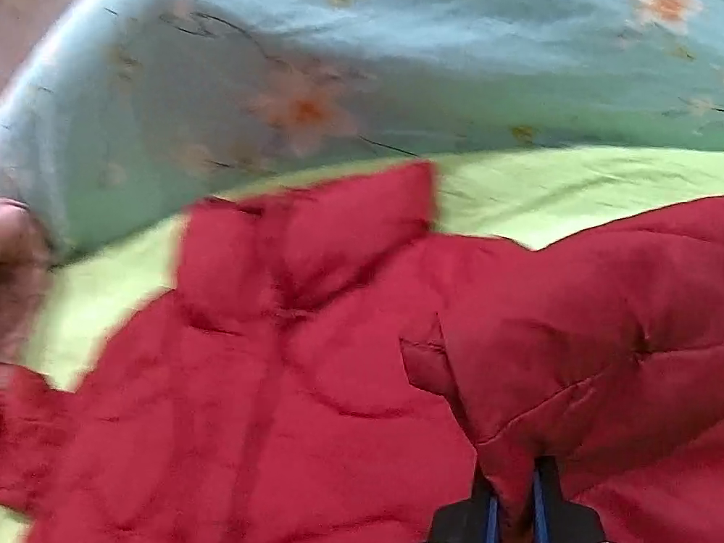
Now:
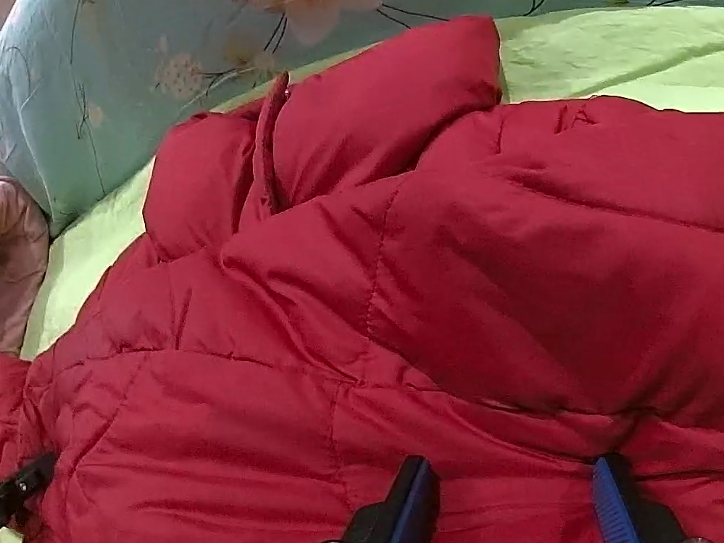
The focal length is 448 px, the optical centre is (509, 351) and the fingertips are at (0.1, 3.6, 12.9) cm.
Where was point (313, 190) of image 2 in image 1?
[304, 285]
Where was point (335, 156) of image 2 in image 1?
[321, 263]
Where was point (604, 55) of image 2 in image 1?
[510, 191]
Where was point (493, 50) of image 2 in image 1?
[429, 192]
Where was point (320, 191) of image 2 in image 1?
[309, 287]
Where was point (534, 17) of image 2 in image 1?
[464, 156]
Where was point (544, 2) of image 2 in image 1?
[472, 144]
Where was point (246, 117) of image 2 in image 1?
[250, 213]
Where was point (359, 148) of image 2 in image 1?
[334, 257]
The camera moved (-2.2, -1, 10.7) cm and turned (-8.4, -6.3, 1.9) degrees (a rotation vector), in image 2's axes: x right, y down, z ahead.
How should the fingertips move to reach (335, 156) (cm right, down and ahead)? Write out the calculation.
In image 1: (321, 263)
Lens distortion: too large to triangulate
Depth ≈ 18.0 cm
Right of the camera ≈ -8.0 cm
Down from the camera ≈ -8.9 cm
From the fingertips = (right, down, depth) - fingertips = (-8.0, -8.9, 18.0) - (0.1, 3.6, 12.9) = (-8.1, -12.5, 5.1) cm
Between the fingers? no
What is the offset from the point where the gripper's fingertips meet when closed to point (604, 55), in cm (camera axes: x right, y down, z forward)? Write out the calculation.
In image 1: (510, 191)
Lens distortion: too large to triangulate
Depth ≈ 20.2 cm
Right of the camera ≈ 5.2 cm
Down from the camera ≈ -16.2 cm
From the fingertips = (right, down, depth) - fingertips = (5.2, -16.2, 20.2) - (0.1, 3.6, 12.9) = (5.1, -19.8, 7.3) cm
Between the fingers? no
